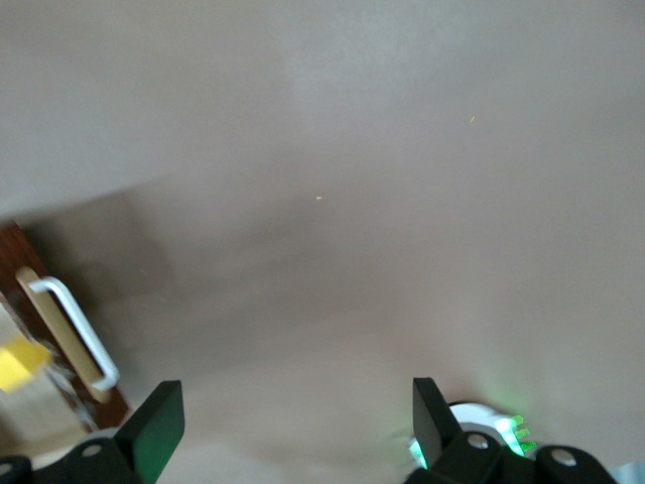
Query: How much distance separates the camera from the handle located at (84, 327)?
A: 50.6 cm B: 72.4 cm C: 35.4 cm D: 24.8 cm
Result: A
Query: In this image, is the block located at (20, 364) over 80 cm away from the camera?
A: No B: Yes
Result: A
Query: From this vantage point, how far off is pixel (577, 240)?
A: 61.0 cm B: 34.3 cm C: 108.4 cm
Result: A
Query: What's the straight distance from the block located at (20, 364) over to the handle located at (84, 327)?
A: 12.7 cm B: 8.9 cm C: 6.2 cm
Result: B
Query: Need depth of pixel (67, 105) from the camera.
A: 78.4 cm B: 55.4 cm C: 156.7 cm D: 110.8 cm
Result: B
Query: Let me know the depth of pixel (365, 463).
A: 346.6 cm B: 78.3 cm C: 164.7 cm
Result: B
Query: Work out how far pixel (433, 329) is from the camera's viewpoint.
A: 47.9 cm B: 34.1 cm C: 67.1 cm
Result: C
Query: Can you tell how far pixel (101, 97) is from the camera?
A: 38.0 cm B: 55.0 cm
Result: B
